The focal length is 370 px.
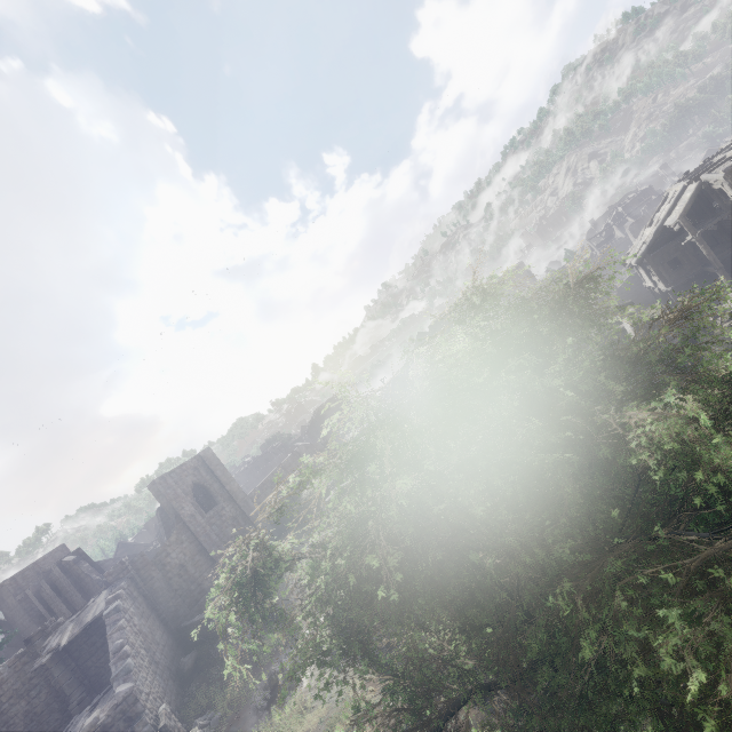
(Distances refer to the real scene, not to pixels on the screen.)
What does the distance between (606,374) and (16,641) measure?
200 ft

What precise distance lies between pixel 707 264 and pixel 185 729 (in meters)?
43.7

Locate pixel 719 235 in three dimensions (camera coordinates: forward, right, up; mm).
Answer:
(26891, 26008, 9622)

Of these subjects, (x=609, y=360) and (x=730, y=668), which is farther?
(x=609, y=360)

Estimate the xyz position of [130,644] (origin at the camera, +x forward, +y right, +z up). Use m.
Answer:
(19.53, -12.54, -14.86)

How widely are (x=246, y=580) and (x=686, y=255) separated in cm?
3701

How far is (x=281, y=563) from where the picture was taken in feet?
11.4

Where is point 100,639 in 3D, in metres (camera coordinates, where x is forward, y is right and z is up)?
(23.88, -17.35, -17.87)

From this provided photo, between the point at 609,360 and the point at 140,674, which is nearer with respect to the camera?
the point at 609,360

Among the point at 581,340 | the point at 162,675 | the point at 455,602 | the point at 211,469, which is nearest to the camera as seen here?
the point at 455,602

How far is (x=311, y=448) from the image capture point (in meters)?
44.8

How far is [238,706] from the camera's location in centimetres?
1781

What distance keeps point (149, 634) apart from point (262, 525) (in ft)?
41.4

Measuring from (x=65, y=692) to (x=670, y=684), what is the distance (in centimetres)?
3355

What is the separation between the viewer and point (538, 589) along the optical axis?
3.99 meters

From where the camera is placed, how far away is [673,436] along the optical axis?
8.20 feet

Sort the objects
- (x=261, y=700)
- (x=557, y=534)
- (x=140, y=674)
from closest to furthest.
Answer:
(x=557, y=534) → (x=261, y=700) → (x=140, y=674)

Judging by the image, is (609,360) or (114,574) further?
(114,574)

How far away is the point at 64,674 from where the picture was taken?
73.8 feet

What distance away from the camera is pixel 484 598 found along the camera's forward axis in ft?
13.3

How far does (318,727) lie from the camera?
13.0m

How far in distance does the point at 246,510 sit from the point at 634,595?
3626cm

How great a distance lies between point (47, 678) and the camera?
74.1ft
